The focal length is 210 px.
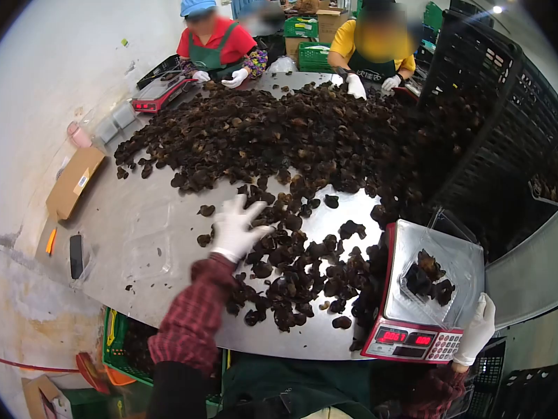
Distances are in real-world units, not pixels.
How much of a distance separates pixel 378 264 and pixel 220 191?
19.51 inches

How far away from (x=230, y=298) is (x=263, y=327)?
0.102m

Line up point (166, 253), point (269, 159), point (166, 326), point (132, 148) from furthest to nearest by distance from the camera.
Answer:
point (132, 148), point (269, 159), point (166, 253), point (166, 326)

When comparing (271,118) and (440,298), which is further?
(271,118)

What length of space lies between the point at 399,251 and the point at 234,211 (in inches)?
14.61

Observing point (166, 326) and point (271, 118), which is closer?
point (166, 326)

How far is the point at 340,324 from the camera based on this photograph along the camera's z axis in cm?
41.3

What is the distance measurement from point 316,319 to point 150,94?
1.296m

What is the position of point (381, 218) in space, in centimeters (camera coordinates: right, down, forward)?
(28.4, 2.1, 54.4)

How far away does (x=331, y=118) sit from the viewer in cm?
62.6

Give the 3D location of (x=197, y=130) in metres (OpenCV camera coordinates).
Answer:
(-0.272, -0.270, 0.652)

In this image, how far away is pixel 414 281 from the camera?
32.4 centimetres

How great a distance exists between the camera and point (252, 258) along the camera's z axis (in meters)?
0.513

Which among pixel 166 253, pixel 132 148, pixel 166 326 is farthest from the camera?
pixel 132 148

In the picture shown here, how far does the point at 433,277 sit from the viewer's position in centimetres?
34.8

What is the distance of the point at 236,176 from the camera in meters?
0.637

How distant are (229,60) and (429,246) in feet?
4.404

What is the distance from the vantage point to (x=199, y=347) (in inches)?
11.35

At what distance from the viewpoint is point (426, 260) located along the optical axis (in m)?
0.341

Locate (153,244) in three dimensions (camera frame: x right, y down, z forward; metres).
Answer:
(-0.369, 0.100, 0.549)

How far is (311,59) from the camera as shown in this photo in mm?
1999

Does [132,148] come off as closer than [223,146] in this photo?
No

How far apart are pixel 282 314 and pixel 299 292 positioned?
2.40 inches
